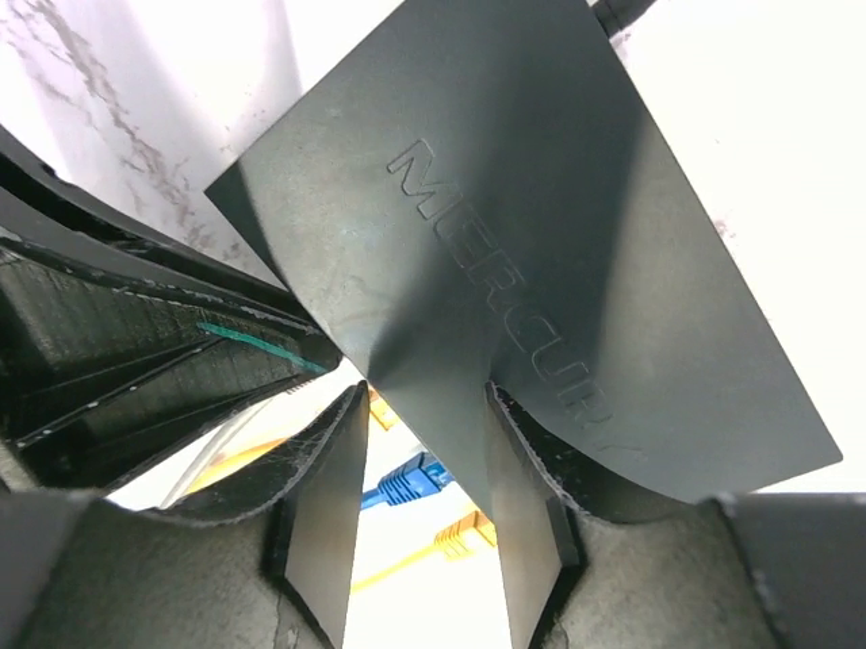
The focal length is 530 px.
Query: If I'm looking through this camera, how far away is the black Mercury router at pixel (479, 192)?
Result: 12.6 cm
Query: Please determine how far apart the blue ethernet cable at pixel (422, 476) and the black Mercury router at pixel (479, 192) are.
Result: 10.2 cm
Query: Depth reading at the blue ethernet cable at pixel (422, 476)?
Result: 18.3 cm
